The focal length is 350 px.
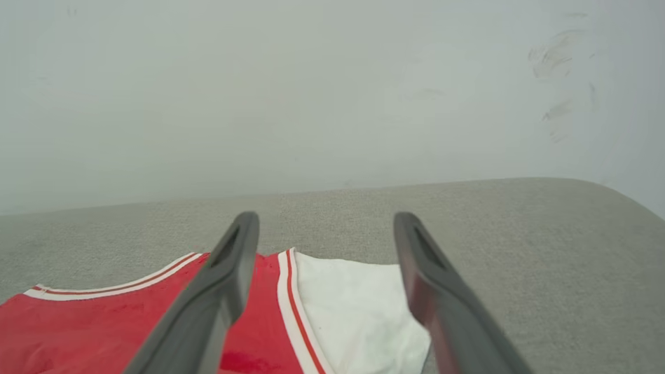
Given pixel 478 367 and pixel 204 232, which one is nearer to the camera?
pixel 478 367

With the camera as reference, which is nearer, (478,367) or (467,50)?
(478,367)

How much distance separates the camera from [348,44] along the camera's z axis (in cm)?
53.2

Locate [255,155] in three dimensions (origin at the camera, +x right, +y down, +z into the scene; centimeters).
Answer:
(-14.0, -5.6, 61.9)

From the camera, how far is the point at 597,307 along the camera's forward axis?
0.247m

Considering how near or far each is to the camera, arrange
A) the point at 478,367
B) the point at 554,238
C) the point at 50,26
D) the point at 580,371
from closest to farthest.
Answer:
the point at 478,367 → the point at 580,371 → the point at 554,238 → the point at 50,26

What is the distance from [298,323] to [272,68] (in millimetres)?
428

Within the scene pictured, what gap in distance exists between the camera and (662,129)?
57.9 centimetres

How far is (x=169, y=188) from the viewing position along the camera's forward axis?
2.144 feet

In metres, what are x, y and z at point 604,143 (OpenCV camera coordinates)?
(0.467, -0.075, 0.593)

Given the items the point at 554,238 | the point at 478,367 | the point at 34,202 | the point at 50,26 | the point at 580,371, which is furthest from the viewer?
the point at 34,202

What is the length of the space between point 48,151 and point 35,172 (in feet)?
0.215

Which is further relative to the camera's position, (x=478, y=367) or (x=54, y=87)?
(x=54, y=87)

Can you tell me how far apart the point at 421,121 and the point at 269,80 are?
0.260 meters

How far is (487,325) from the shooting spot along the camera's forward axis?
6.9cm

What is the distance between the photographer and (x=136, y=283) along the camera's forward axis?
0.960 feet

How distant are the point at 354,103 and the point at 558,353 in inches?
17.57

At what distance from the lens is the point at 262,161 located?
623 millimetres

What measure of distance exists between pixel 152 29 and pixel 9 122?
35.0 centimetres

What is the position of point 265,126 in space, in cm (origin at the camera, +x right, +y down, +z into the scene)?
(-11.6, -10.4, 59.3)

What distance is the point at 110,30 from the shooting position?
0.528 metres

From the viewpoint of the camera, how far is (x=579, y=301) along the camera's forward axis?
0.253 metres

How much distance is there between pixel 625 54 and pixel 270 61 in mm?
547
